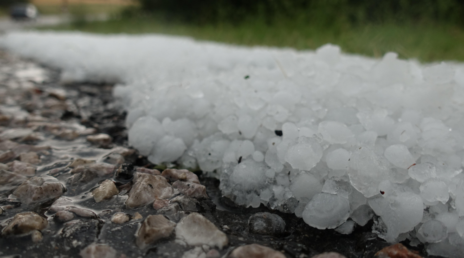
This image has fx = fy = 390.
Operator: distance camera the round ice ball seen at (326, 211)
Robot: approximately 10.2 cm
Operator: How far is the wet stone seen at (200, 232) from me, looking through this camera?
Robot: approximately 9.6 cm
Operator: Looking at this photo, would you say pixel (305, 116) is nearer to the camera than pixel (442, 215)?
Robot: no
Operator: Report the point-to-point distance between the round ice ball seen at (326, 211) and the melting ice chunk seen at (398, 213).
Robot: approximately 1.7 cm
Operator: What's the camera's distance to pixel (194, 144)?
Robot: approximately 13.8 cm
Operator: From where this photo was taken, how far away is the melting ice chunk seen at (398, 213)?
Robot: approximately 9.8 cm
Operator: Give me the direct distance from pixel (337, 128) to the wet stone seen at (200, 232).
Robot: approximately 4.9 cm
